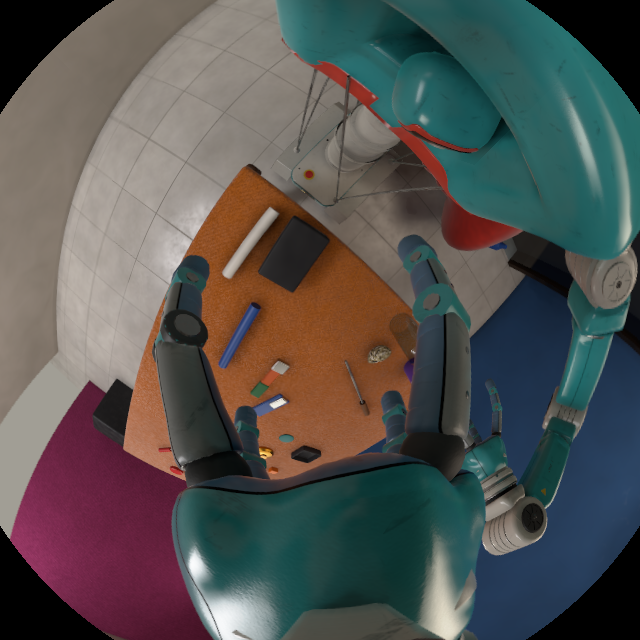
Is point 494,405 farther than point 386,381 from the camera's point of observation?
No

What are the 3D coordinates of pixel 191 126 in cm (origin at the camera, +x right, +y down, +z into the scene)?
(-69.0, -103.8, 77.8)

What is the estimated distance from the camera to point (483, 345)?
149.4cm

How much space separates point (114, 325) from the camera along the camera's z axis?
129.0 cm

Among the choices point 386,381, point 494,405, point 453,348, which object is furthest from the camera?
point 386,381

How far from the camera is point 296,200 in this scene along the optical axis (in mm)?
1071

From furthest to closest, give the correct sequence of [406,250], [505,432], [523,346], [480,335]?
[480,335] > [523,346] > [505,432] > [406,250]

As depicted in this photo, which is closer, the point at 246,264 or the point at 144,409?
the point at 246,264

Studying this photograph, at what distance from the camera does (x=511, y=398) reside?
1.087 m

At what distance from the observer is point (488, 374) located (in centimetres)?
133.5

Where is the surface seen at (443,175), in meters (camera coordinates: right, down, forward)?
(0.182, -0.213, 0.256)

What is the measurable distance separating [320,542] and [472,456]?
31.3 cm

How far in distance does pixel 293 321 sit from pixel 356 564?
1.844 ft

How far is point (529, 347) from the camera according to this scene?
1.138 m

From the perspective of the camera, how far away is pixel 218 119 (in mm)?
788

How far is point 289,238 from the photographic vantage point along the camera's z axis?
0.425 m

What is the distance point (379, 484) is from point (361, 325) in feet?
1.905

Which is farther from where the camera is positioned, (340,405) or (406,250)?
(340,405)

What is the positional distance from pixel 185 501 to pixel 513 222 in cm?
33.3

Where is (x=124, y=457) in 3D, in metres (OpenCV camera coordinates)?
(-1.907, 1.342, 1.361)

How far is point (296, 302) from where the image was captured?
54.9 cm

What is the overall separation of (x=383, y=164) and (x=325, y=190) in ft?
1.143

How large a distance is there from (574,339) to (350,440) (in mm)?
880
